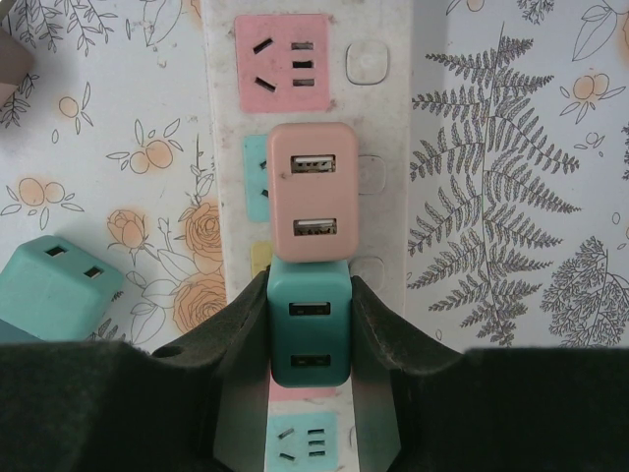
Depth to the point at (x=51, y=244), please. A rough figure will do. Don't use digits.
seventeen centimetres
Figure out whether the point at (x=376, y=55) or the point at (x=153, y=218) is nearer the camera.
the point at (x=376, y=55)
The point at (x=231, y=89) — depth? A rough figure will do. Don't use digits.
fourteen centimetres
